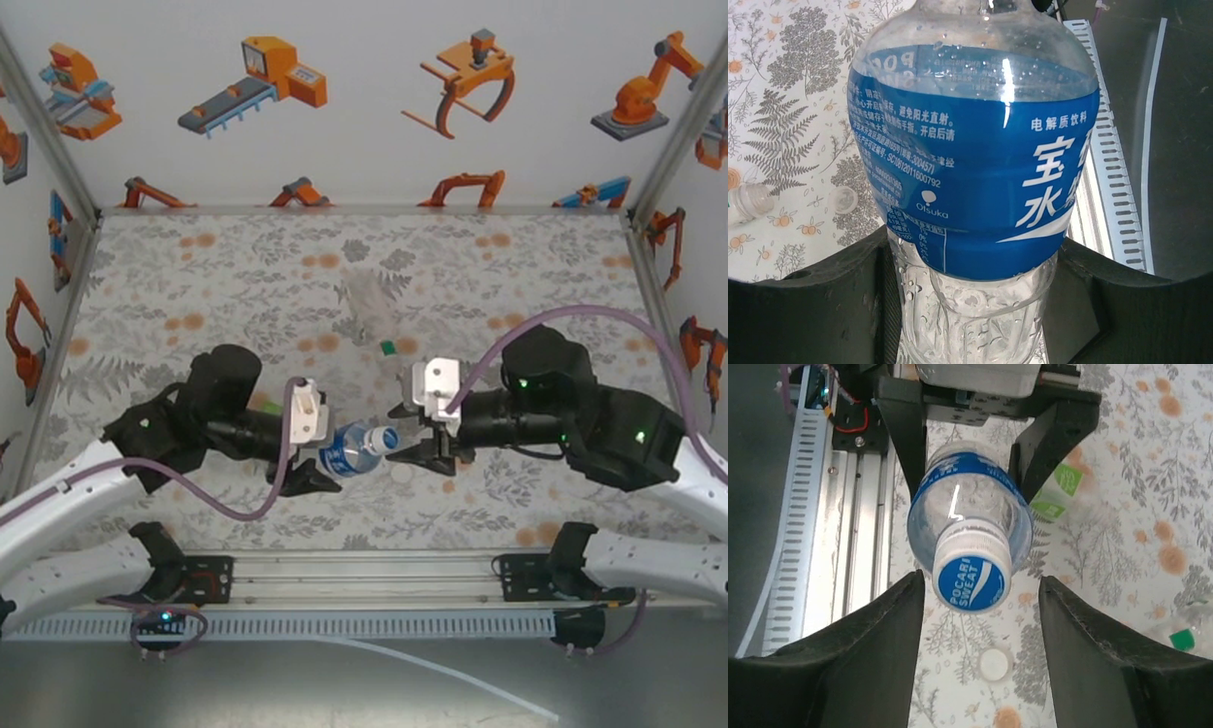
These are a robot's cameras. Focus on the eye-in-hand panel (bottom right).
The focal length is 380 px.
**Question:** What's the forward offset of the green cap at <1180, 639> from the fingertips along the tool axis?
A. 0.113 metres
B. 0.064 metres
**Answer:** A

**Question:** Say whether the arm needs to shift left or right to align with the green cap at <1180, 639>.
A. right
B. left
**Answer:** A

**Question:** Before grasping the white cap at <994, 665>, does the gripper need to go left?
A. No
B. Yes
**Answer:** A

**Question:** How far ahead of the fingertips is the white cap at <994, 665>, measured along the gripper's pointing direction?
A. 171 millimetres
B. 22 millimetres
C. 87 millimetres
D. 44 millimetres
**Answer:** C

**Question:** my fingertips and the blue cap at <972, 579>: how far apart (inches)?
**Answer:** 0.3 inches

